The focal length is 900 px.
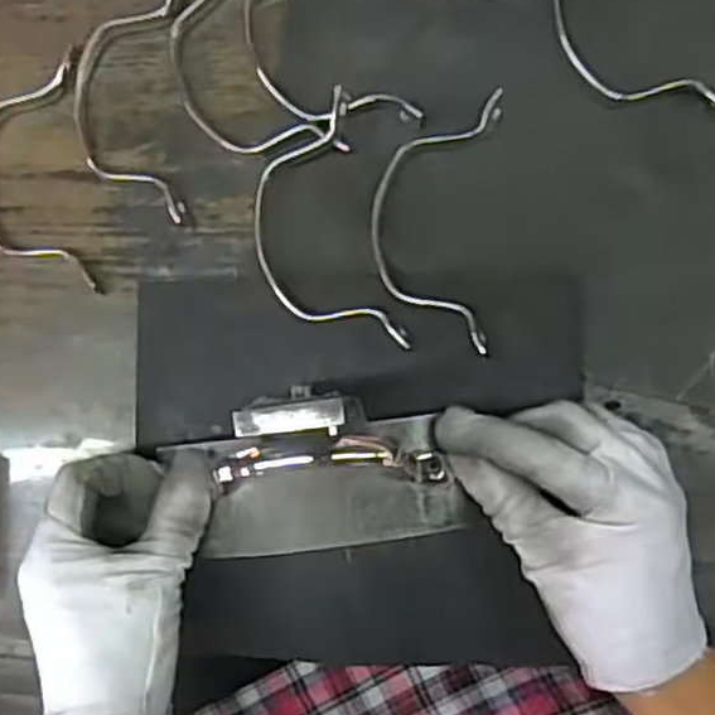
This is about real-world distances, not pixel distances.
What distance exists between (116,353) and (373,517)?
0.153 metres

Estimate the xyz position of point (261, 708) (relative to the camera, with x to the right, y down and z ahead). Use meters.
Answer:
(-0.053, 0.195, 0.494)

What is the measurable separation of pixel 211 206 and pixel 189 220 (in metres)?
0.013

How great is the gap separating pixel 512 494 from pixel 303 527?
8.8 cm

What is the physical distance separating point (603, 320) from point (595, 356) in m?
0.017

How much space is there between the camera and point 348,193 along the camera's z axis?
427mm

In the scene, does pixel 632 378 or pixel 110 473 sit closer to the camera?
pixel 110 473

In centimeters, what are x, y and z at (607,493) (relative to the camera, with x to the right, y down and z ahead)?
(9.7, 5.3, 36.1)

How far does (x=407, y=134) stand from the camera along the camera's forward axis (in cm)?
43.1

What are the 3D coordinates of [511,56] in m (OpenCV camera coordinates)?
(0.071, -0.140, 0.431)

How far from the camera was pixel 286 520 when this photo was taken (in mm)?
381

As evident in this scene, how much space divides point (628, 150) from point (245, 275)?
18.7 centimetres

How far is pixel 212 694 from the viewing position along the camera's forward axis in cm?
49.7

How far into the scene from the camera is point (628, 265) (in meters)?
0.431

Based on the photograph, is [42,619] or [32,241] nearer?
[42,619]

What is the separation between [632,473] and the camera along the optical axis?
1.208ft

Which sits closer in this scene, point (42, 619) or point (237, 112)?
point (42, 619)

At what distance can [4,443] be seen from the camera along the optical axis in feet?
1.422

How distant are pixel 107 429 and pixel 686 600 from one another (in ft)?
0.884

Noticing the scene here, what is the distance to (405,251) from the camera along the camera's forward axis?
0.429m

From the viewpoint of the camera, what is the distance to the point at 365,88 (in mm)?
434
